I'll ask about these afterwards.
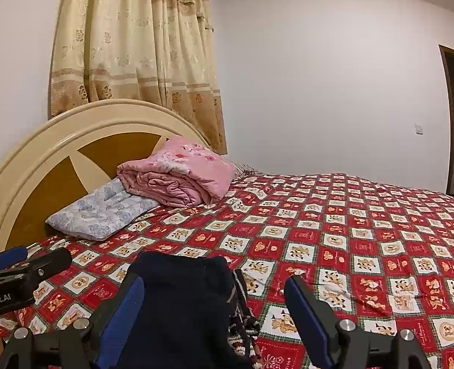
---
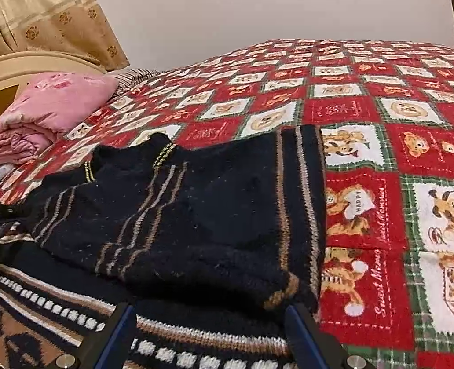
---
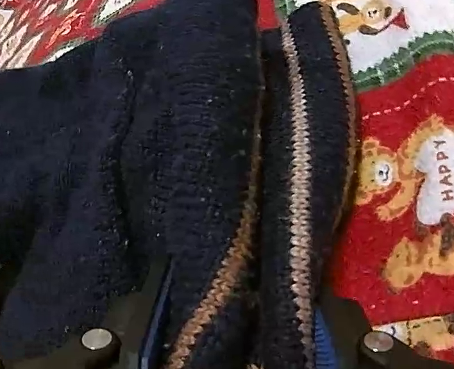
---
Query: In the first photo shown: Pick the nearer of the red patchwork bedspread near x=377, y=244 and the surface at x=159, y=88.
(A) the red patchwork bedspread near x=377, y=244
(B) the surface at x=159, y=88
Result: A
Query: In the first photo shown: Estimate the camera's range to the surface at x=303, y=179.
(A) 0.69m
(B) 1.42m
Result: B
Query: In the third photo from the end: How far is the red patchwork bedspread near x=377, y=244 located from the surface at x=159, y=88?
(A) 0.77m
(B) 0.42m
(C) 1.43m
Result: C
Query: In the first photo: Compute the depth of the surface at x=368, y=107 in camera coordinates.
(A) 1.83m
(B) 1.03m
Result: A
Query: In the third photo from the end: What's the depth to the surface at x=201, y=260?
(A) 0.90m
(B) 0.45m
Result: B
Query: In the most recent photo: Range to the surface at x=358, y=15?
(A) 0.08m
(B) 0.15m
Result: B
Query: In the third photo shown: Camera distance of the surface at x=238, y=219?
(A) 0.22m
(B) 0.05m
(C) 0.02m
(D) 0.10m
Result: D
